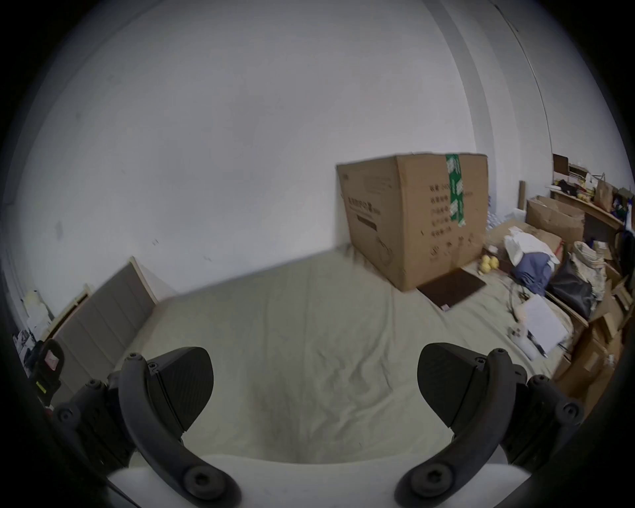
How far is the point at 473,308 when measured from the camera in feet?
1.604

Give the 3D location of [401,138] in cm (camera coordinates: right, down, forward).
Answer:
(56.9, -78.6, 103.8)

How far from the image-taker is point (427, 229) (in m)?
0.589

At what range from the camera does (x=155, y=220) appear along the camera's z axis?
0.890m

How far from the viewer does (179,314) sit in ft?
2.779

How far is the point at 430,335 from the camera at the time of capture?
46.6 centimetres

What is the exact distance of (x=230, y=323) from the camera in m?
0.722

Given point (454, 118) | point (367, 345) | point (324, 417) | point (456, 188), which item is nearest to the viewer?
point (324, 417)

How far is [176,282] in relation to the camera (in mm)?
1064

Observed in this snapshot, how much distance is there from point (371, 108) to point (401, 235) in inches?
36.20

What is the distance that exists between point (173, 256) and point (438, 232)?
1.453 m

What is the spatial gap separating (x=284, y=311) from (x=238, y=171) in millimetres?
783

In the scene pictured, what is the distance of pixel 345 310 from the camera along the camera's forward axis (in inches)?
26.49

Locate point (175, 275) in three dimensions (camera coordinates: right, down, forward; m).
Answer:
(-0.972, 0.145, 1.049)

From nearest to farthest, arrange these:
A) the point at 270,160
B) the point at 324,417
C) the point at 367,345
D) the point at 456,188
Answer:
the point at 324,417
the point at 367,345
the point at 456,188
the point at 270,160

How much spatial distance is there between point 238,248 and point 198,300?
405 mm

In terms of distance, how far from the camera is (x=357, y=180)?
2.695 ft

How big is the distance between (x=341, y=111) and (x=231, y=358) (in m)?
1.341

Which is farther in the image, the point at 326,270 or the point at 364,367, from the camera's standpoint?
the point at 326,270

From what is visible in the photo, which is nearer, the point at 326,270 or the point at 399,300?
the point at 399,300

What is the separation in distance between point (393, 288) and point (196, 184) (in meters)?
1.153

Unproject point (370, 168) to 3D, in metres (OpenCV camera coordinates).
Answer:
(0.205, -0.336, 0.665)

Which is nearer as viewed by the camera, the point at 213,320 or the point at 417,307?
the point at 417,307
